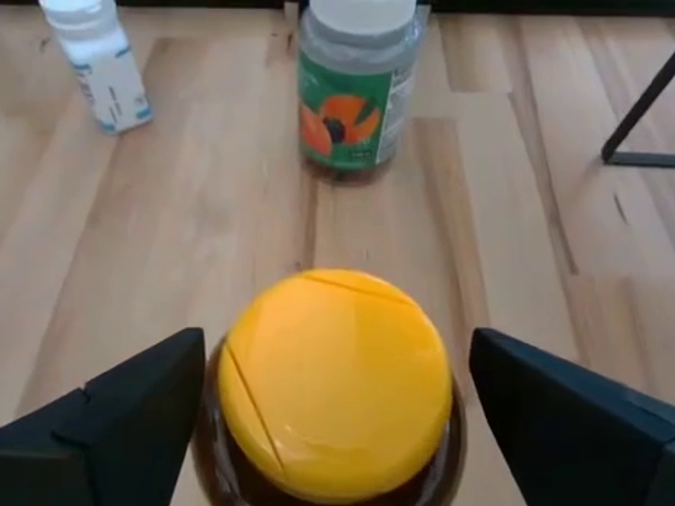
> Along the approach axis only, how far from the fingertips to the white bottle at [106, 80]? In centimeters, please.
about 21.4 centimeters
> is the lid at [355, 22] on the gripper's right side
yes
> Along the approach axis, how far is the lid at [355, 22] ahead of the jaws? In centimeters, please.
about 14.4 centimeters
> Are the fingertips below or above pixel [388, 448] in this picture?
above
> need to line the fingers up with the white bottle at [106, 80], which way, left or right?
left
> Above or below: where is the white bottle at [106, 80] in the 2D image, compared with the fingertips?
above
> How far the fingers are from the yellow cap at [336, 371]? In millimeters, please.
about 22 millimeters
